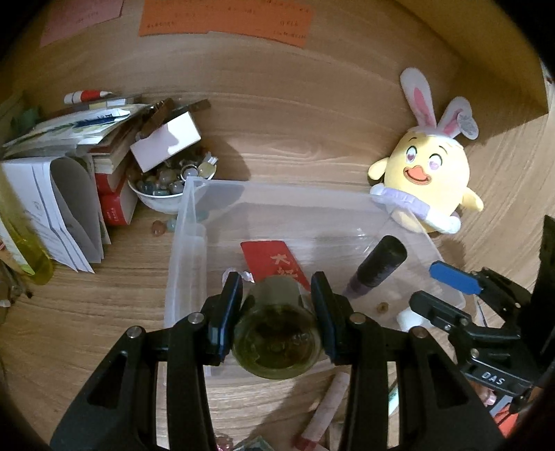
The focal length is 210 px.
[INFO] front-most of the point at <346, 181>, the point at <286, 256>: point at <286, 256>
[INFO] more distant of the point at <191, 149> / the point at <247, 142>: point at <247, 142>
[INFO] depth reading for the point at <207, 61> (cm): 18.9
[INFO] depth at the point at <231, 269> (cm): 20.9
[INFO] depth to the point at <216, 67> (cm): 19.7
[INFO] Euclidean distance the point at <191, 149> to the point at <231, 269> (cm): 14.9
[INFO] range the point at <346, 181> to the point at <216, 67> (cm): 29.9
